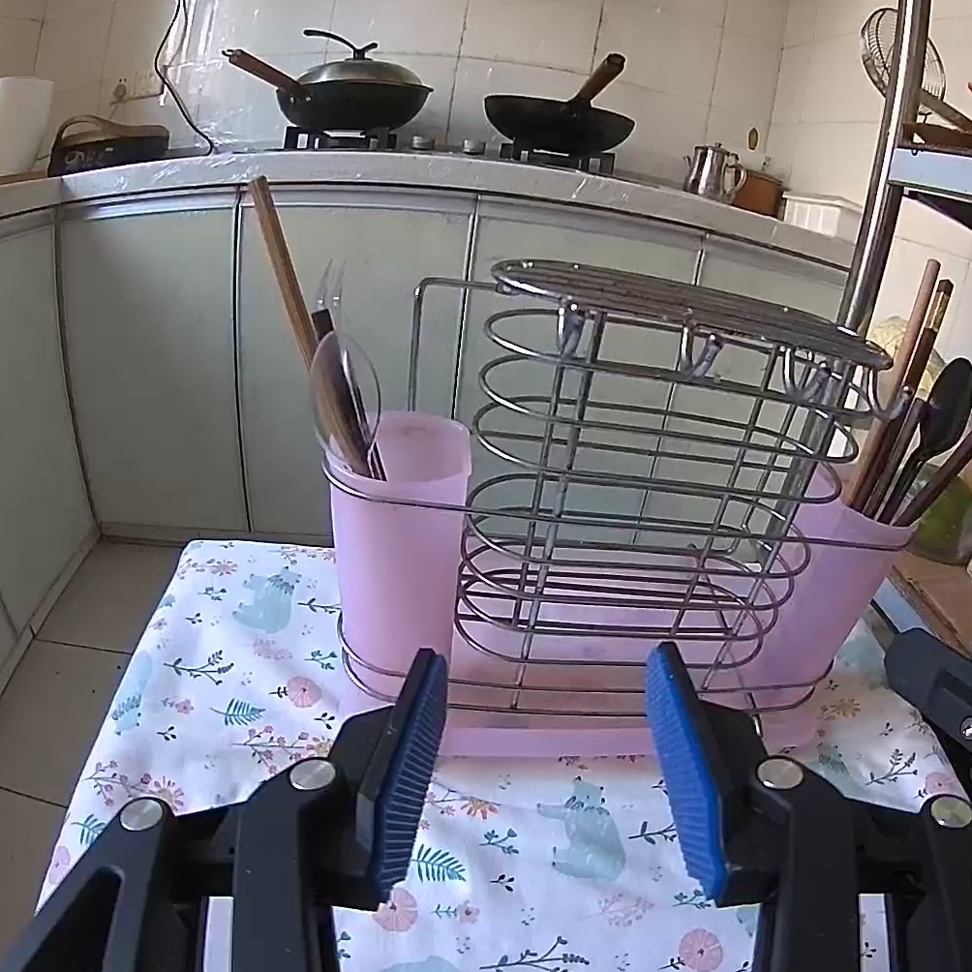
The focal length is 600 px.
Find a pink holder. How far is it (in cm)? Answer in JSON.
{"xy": [401, 528], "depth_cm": 21.7}
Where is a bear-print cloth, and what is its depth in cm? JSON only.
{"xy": [546, 964], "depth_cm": 20.1}
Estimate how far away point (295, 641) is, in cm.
33.6
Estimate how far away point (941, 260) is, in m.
0.809
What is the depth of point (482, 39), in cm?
110.4
